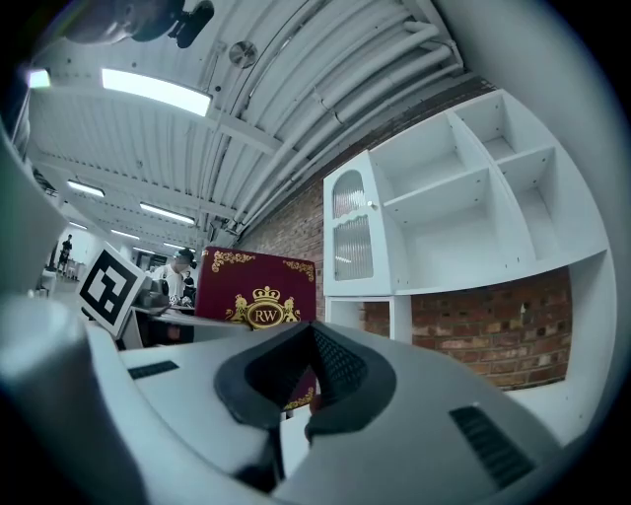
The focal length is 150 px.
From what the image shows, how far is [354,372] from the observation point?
0.201 ft

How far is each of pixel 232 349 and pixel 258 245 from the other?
2.506 metres

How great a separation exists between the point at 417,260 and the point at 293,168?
142.4 centimetres

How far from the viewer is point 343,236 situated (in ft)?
2.060

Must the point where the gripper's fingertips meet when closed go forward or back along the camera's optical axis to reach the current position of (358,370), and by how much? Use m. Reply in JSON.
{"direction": "back", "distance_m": 0.047}

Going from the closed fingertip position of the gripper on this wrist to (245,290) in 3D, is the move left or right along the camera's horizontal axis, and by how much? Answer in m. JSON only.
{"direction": "left", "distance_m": 0.080}

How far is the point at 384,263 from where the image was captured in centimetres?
45.7

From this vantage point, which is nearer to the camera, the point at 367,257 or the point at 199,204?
the point at 367,257

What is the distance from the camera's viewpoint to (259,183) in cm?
166.9

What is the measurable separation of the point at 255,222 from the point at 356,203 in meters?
2.632

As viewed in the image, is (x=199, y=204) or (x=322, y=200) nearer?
(x=322, y=200)

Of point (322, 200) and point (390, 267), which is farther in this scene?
point (322, 200)

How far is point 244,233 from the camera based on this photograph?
3.434 meters

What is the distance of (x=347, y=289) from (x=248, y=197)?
1.954m

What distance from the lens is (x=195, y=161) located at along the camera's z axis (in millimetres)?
1665

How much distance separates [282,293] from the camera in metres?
0.196

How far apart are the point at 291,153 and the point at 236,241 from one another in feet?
9.689

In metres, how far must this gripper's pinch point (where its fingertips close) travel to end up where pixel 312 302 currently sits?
0.112

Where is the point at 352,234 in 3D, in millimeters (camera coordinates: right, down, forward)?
(151, -68, 595)

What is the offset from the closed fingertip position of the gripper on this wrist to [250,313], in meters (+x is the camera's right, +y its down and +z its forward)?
(-0.072, 0.023, 0.060)

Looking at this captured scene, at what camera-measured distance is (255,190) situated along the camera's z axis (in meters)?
1.795

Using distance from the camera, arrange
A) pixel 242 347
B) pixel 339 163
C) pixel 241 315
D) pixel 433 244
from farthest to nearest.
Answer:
pixel 339 163, pixel 433 244, pixel 241 315, pixel 242 347

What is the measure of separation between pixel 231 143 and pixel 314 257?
1.788 meters

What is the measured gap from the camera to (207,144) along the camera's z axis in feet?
4.724

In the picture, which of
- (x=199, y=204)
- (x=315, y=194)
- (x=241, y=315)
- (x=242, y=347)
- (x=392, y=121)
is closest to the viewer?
(x=242, y=347)

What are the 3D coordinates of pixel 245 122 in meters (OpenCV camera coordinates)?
(-0.755, -1.396, 1.238)

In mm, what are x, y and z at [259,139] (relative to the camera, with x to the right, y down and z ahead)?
(-598, -1199, 1330)
